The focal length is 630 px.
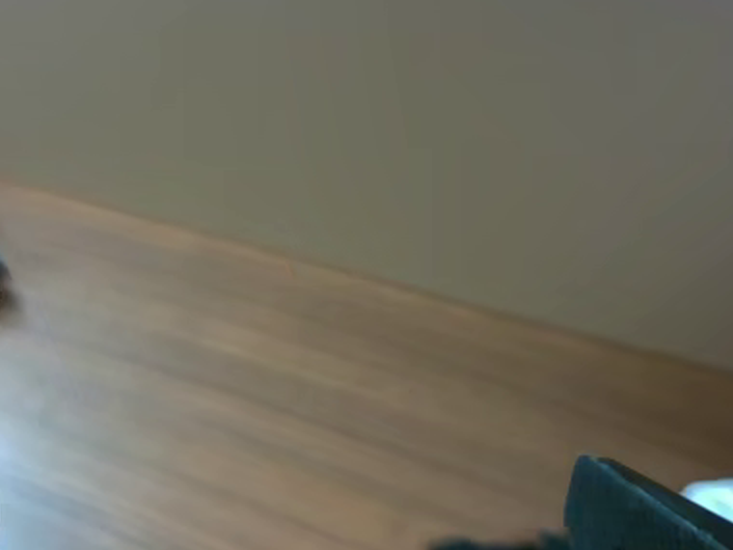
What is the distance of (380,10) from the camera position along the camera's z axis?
56.2 cm

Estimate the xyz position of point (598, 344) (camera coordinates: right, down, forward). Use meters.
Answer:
(0.255, 0.077, 0.742)

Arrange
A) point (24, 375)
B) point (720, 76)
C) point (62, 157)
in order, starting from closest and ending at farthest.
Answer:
point (720, 76)
point (24, 375)
point (62, 157)

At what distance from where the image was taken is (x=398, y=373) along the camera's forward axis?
67.0cm

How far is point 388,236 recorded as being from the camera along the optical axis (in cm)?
72.3

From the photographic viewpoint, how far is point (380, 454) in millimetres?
590

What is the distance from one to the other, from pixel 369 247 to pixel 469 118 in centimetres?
20.0

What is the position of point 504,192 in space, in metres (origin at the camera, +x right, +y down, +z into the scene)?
(0.135, -0.084, 0.649)

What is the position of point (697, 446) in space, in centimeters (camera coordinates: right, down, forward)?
(31.3, 16.4, 65.2)

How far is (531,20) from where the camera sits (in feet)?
1.764

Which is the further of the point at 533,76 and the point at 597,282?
the point at 597,282

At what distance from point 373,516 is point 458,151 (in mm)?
349

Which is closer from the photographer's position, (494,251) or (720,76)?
(720,76)

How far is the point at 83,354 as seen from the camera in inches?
24.61

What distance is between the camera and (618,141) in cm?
58.8

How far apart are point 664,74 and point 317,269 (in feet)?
1.367

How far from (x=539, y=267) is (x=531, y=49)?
0.238 metres

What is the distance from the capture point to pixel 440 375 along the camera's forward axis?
2.218 ft

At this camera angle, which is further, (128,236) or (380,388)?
(128,236)

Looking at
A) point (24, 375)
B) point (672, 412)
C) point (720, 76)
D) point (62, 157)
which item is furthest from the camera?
point (62, 157)

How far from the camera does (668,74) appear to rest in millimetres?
540

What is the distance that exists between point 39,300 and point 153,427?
0.756 feet

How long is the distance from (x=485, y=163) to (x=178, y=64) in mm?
338
